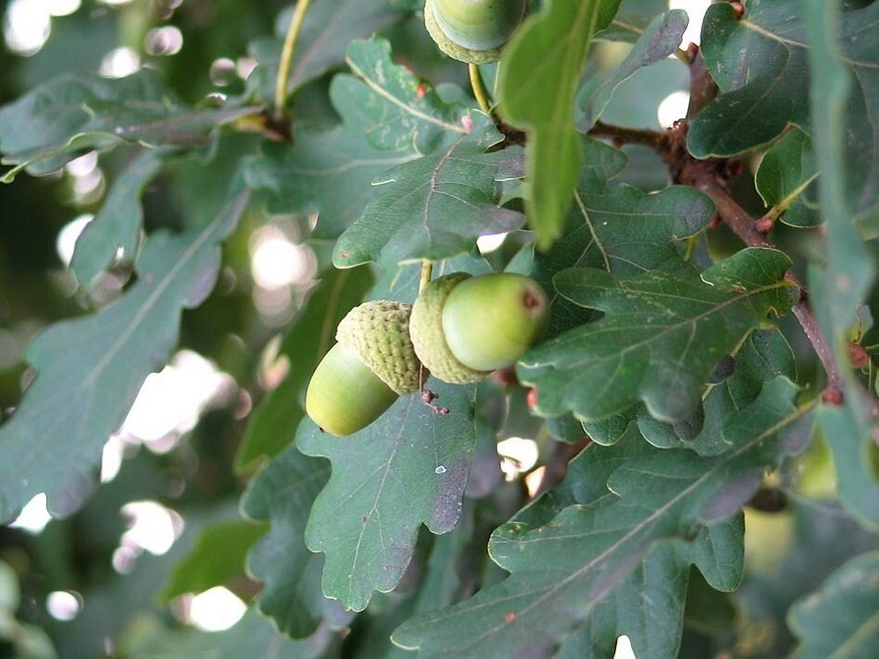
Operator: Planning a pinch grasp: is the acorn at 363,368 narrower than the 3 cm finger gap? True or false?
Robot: True.
